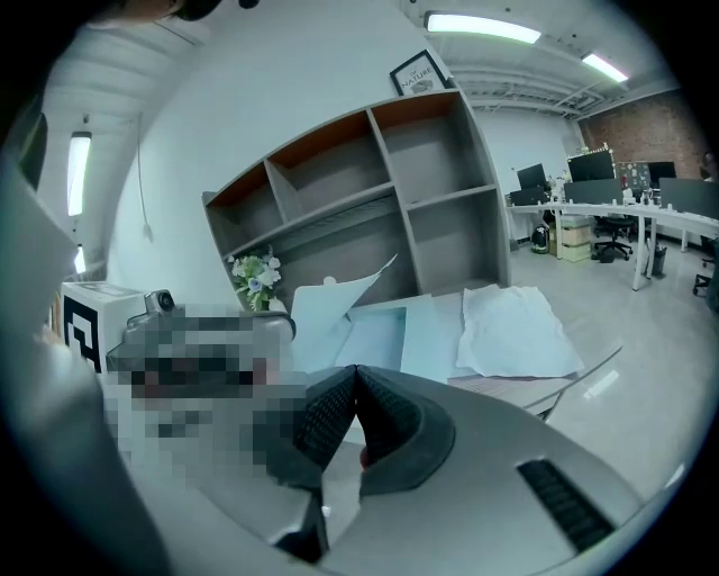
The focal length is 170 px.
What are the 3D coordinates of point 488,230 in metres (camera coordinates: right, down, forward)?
(0.391, -0.165, 0.432)

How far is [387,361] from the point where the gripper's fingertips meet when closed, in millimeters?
237

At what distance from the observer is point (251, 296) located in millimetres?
469

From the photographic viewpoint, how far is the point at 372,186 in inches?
19.14

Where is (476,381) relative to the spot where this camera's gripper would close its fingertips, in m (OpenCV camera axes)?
(0.178, 0.090, 0.092)

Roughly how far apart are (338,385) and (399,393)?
33mm

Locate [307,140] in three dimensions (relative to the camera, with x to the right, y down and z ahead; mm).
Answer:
(-146, -398, 373)

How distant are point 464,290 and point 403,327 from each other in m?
0.22

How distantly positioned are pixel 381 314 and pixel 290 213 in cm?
39.1

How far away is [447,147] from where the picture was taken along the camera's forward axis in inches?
16.04

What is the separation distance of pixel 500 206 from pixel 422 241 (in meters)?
0.25

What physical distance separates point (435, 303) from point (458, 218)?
0.924ft

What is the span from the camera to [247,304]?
1.832 ft

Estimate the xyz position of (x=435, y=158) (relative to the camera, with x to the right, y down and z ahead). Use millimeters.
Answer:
(233, -391, 427)

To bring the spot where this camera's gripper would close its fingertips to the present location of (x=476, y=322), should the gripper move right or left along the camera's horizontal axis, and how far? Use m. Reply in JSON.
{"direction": "right", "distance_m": 0.257}

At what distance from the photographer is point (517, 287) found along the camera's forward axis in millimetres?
368

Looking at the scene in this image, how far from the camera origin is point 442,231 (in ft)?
1.64

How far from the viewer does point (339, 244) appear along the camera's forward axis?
56.4cm

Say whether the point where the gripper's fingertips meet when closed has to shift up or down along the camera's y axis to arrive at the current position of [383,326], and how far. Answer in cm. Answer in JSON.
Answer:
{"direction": "down", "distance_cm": 5.4}

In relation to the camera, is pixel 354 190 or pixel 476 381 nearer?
pixel 476 381

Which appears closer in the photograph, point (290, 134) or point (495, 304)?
point (495, 304)

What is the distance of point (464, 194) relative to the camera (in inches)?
13.63

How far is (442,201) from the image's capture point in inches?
14.80

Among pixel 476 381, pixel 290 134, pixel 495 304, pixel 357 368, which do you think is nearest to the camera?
pixel 357 368

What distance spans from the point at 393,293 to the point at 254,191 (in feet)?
2.13

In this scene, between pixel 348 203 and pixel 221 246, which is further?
pixel 221 246

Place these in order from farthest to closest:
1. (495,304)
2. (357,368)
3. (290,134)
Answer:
(290,134) → (495,304) → (357,368)
